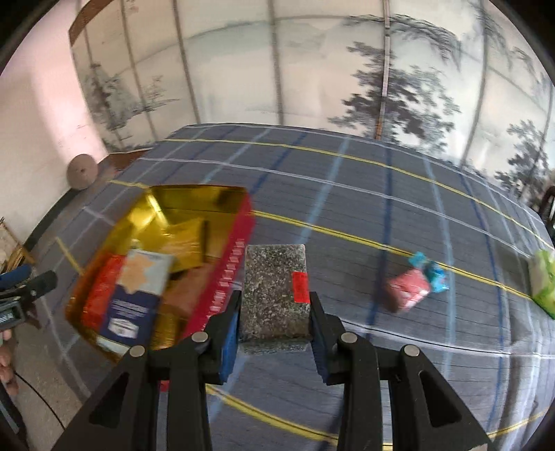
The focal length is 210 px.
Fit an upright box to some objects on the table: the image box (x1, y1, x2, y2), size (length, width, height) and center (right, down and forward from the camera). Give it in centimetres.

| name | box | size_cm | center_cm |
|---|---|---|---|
| pink wrapped candy | [386, 269, 431, 311] | [4.7, 3.4, 2.4] | [13.4, 6.7, 18.2] |

